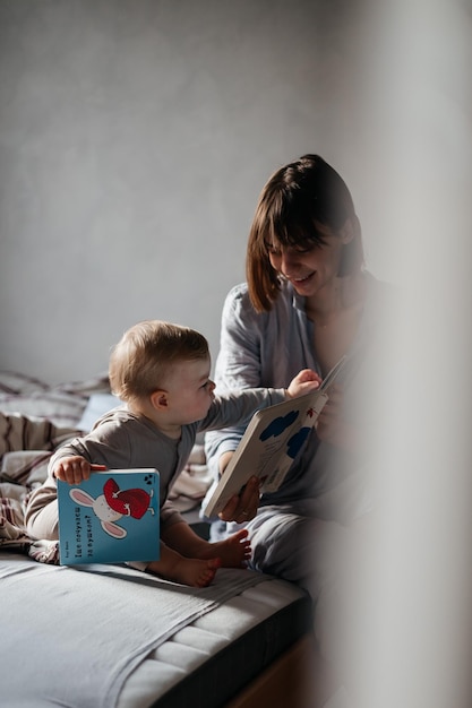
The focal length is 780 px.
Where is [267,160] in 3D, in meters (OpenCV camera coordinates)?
(0.08, -0.50, 2.03)

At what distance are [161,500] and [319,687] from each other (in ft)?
1.23

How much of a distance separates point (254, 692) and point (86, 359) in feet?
4.96

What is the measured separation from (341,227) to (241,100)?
91 centimetres

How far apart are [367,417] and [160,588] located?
649mm

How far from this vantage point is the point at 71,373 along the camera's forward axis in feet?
7.71

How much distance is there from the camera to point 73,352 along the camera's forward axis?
92.3 inches

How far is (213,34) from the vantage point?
204 cm

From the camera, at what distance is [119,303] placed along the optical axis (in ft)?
7.45

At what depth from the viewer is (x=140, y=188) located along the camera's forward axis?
220 centimetres

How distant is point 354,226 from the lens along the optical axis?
1279 mm

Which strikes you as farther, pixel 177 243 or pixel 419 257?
pixel 177 243

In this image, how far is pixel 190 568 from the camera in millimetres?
1072

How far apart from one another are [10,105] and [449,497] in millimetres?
2326

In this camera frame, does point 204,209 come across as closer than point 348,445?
No

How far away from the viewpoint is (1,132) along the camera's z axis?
7.72 feet

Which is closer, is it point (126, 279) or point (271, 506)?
point (271, 506)

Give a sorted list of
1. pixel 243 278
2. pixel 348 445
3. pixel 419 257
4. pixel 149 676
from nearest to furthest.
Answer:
pixel 419 257, pixel 149 676, pixel 348 445, pixel 243 278

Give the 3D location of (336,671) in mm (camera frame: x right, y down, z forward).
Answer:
(47, 148, 364)

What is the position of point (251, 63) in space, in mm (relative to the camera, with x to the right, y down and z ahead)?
(41, -743, 1998)

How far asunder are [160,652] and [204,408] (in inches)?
16.6

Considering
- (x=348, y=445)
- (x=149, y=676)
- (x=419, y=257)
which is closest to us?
(x=419, y=257)

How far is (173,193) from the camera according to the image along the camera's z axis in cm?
216
